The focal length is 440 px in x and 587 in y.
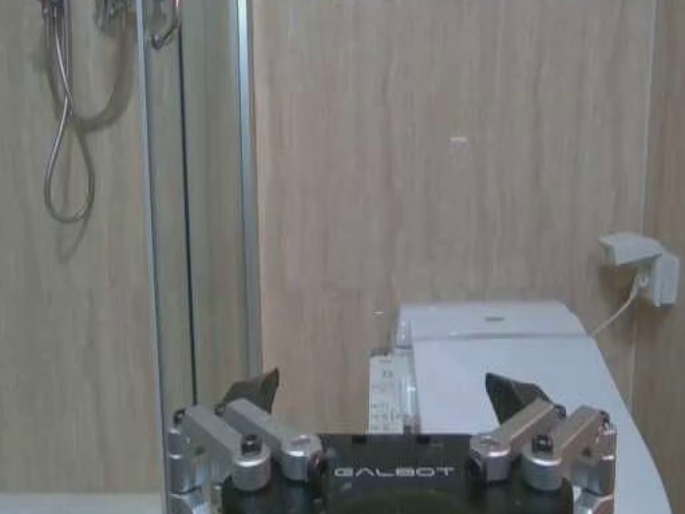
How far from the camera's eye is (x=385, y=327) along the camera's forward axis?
3.972 ft

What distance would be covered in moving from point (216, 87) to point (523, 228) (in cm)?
84.5

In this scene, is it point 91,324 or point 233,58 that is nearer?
point 233,58

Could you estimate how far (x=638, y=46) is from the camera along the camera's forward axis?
1.108 m

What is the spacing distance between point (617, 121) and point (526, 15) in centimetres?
33.2

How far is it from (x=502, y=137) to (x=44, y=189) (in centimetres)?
125.2

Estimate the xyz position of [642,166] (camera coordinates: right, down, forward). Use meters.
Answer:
(0.826, -0.186, 1.139)

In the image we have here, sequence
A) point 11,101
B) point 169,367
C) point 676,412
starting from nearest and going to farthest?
point 169,367, point 676,412, point 11,101

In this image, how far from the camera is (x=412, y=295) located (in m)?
1.202

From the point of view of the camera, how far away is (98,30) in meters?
1.191

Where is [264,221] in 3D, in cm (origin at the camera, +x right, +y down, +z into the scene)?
(-21.8, -7.4, 121.8)

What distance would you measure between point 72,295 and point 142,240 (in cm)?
24.2

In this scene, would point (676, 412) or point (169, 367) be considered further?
point (676, 412)

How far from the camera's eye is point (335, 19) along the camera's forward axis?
114.2 centimetres

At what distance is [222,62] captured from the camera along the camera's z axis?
3.431 feet

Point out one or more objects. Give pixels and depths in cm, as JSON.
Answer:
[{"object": "lid", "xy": [561, 360], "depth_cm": 84.3}]

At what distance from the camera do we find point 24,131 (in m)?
1.216

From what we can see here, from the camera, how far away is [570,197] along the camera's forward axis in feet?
3.811
